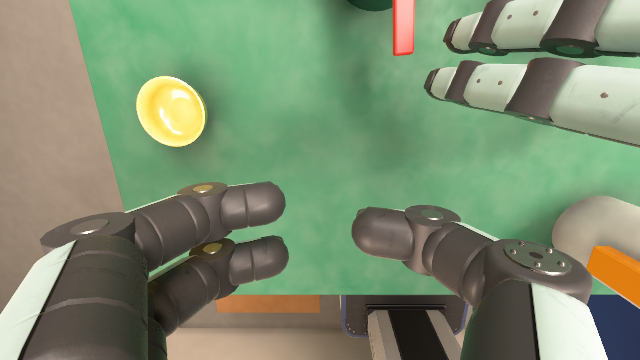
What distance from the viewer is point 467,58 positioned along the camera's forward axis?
0.272m

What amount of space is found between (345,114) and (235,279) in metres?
0.216

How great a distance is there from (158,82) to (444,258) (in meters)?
0.288

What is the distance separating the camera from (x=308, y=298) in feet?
3.875

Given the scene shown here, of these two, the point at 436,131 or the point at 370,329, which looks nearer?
the point at 436,131

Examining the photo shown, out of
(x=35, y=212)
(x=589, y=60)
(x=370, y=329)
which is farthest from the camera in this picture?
(x=35, y=212)

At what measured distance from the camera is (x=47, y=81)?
103.2 cm

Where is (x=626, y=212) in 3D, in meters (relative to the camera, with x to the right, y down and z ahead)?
(0.319, 0.034, 0.276)

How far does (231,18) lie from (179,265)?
0.251m

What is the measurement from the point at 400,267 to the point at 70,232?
341mm

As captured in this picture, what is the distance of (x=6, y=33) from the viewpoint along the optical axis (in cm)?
98.3

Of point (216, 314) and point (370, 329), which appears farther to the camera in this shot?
point (216, 314)

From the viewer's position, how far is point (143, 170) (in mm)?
316

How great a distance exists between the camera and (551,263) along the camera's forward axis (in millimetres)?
80

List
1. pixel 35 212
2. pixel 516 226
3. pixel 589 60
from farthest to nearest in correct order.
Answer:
1. pixel 35 212
2. pixel 516 226
3. pixel 589 60

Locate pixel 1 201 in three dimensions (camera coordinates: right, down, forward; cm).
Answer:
(-143.5, 9.7, 119.5)

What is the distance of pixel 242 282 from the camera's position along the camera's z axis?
0.420 feet

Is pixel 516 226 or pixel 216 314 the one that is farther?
pixel 216 314

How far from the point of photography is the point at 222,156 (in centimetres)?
30.9

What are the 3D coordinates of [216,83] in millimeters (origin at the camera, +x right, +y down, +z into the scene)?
(-111, -103, 284)

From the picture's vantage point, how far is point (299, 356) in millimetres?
1240

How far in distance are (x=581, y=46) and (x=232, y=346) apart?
1.565 metres

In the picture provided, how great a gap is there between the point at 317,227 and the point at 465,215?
183mm
